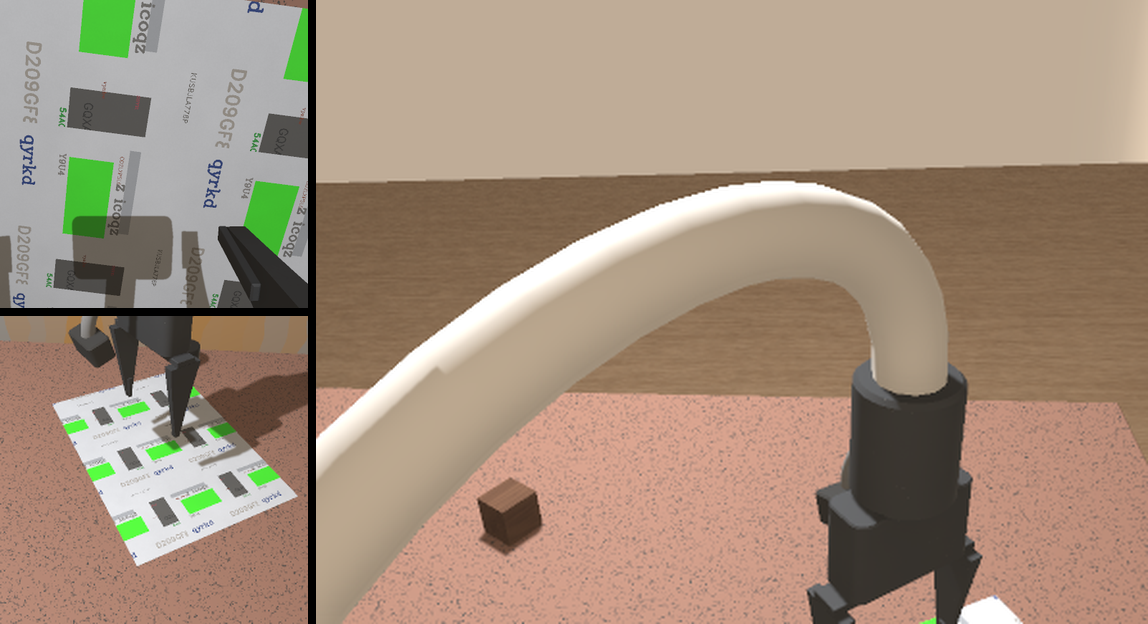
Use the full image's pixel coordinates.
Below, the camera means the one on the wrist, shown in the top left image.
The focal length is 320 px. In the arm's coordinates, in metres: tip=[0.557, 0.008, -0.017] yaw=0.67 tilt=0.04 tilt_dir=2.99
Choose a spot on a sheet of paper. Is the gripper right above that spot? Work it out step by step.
Sheet of paper: at (104, 143)
Spot straight below the gripper: (96, 167)
Offset right in the image ~ 0.005 m
Offset up in the image ~ 0.013 m
Image right, in the arm's axes = (cos(yaw), sin(yaw)) = (cos(0.67), sin(0.67)) = (0.784, 0.621)
Image up, in the arm's axes = (-sin(yaw), cos(yaw)) = (-0.621, 0.784)
Move = offset right * image right + offset up * image up = 0.005 * (0.784, 0.621) + 0.013 * (-0.621, 0.784) = (-0.004, 0.013) m
New position = tip + move = (0.557, 0.008) + (-0.004, 0.013) = (0.553, 0.021) m
Distance to move = sqrt((-0.004)**2 + 0.013**2) = 0.014 m
Lined up (within 0.02 m)? 0.014 < 0.02, so yes
